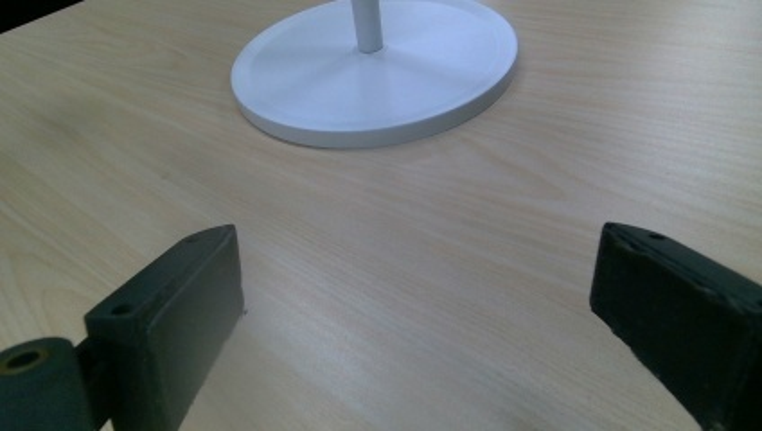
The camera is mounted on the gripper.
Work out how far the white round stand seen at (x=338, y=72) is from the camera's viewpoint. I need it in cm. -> about 26.6 cm
